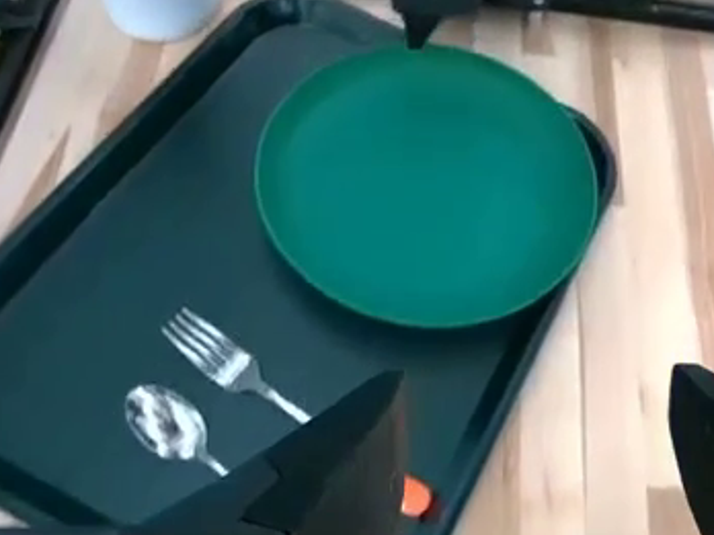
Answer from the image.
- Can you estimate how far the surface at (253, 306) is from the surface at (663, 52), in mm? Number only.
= 443
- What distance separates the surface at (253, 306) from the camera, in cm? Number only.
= 48.3
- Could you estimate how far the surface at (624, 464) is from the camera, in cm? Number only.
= 42.3
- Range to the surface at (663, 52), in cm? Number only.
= 59.4
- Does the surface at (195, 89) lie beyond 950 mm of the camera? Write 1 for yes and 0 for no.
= 0
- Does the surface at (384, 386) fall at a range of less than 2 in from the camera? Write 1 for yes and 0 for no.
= 0
